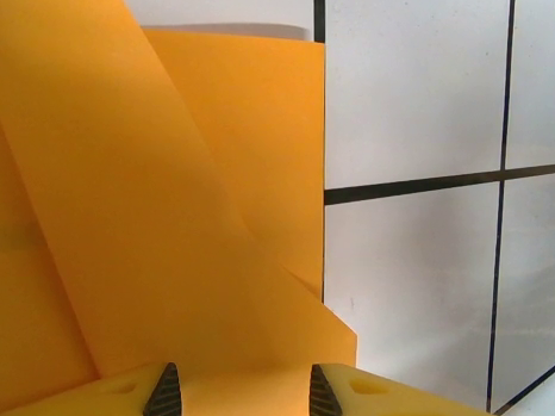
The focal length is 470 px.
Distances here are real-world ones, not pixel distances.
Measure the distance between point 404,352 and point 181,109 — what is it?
0.108m

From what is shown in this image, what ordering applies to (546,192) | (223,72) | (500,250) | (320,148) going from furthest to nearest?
(546,192) > (500,250) > (320,148) > (223,72)

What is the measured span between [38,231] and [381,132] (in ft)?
0.304

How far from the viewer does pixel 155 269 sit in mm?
85

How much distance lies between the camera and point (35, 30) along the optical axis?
69mm

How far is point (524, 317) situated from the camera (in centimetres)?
21.3

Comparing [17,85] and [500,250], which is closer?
[17,85]

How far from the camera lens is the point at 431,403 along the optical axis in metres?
0.074

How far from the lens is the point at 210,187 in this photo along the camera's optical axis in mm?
91

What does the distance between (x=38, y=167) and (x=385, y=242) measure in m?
0.098

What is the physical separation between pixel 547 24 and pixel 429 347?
0.452ft

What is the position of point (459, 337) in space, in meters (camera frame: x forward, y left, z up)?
(0.175, -0.065, -0.047)

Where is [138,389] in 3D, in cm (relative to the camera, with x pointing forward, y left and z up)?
(7.6, 2.3, -3.0)

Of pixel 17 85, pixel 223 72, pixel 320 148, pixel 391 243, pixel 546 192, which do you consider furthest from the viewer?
pixel 546 192

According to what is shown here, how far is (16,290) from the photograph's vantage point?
72mm

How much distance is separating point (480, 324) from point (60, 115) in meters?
0.169

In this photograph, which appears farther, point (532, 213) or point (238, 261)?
point (532, 213)

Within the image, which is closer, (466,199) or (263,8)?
(263,8)

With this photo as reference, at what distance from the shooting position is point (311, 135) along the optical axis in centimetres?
11.3

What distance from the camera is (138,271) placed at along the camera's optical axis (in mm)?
83

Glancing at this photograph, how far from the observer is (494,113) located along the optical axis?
0.576 feet

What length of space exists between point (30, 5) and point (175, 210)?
0.041 m

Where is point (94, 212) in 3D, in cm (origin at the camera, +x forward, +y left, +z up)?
(7.7, 3.1, -0.1)
